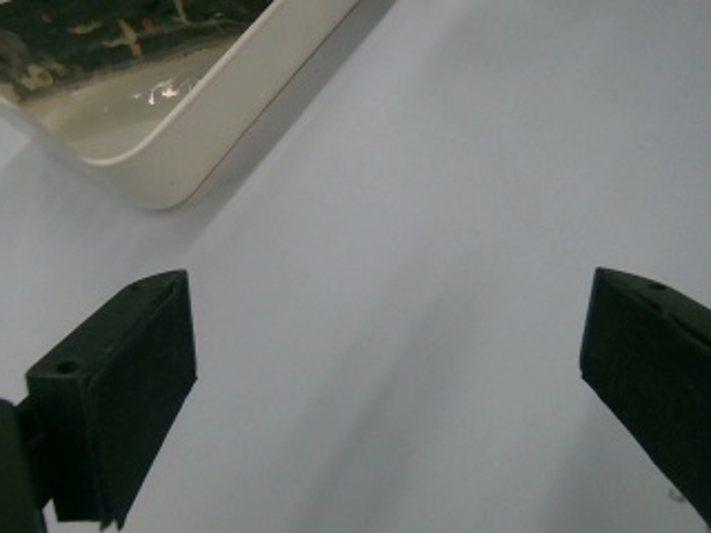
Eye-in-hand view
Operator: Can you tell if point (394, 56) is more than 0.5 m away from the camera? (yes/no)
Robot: no
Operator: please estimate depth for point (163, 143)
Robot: 0.196 m
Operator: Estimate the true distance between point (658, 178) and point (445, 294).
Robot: 0.101 m
